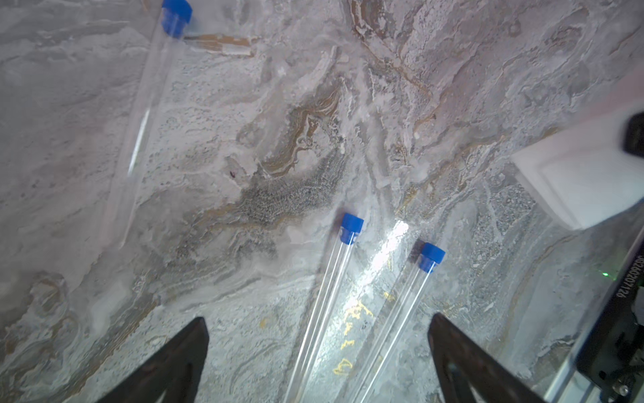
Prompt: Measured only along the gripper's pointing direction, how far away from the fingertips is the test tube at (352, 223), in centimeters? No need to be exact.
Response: 8

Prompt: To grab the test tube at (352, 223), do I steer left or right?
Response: right

